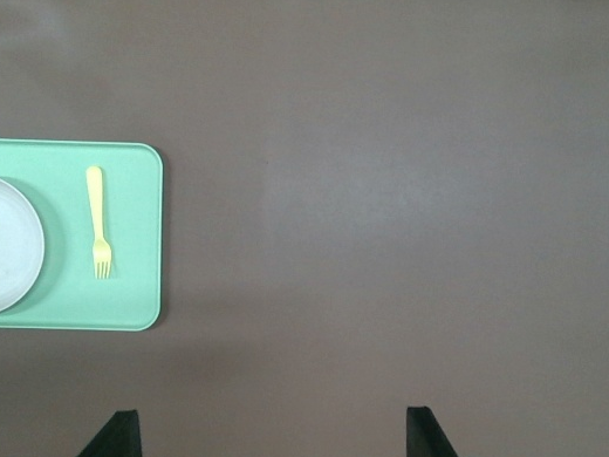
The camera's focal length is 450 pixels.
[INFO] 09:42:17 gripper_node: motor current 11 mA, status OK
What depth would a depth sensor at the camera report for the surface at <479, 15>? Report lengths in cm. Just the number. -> 66.1
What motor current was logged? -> 11 mA
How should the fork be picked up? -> Grip it gently across the middle of its handle and lift straight up.
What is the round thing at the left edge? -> It looks like a white plate, partly out of view.
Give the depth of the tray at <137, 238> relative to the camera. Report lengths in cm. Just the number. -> 64.3
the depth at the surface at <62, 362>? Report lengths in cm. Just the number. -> 64.0
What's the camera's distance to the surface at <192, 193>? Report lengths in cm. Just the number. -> 64.8
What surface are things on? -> A plain, smooth brownish-grey surface.
